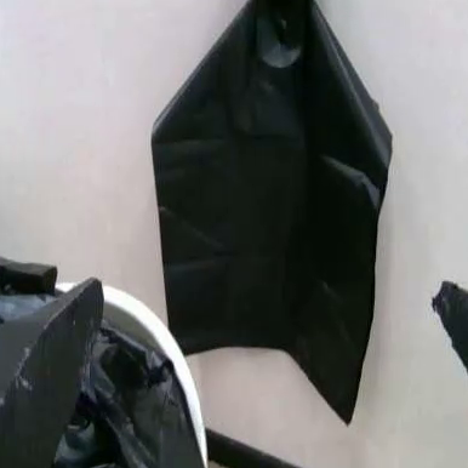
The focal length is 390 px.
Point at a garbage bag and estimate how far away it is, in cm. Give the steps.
Pixel: (272, 142)
Opposite edges: (157, 186), (379, 212)
Span in pixels = sqrt((379 - 157)**2 + (212 - 186)**2) = 224 px
True span ~ 25.5 cm
Depth = focal length * true span / span in pixels = 390 * 25.5 / 224 = 44.4 cm
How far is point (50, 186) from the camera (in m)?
0.65
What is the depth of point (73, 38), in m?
0.54
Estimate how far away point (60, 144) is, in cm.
61.1
